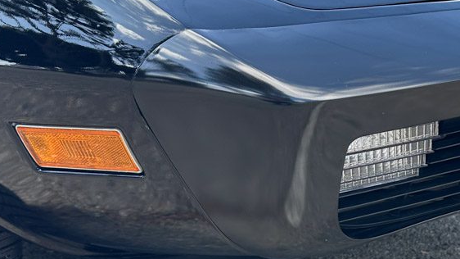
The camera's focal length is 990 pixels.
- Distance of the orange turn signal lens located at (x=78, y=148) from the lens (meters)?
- about 1.39 meters
